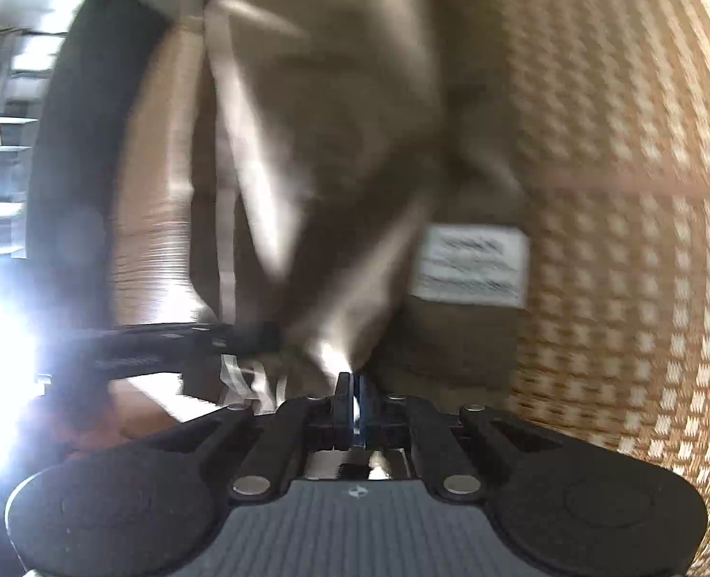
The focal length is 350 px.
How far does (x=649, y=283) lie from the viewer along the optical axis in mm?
124

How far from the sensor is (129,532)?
36 millimetres

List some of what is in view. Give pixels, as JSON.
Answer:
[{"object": "khaki cotton garment", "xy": [348, 152]}, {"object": "white rectangular label", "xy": [473, 263]}]

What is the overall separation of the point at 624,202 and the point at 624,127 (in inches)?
1.53

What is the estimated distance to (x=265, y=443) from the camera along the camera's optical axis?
0.069 metres

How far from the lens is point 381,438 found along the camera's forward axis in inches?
3.53

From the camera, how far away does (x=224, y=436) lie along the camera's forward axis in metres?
0.071

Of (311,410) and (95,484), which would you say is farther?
(311,410)

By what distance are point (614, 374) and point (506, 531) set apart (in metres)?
0.139

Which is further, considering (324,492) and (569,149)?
(569,149)

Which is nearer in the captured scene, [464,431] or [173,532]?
[173,532]

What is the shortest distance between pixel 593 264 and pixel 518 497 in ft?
0.439

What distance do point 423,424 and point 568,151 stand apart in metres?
0.147

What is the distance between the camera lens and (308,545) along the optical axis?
0.137 feet

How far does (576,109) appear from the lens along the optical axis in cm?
13.6

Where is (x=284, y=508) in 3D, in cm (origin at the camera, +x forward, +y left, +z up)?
(4.9, 1.1, -3.6)

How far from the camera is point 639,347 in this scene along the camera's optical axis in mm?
127

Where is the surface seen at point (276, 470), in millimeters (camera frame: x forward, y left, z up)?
(59, 15, -34)
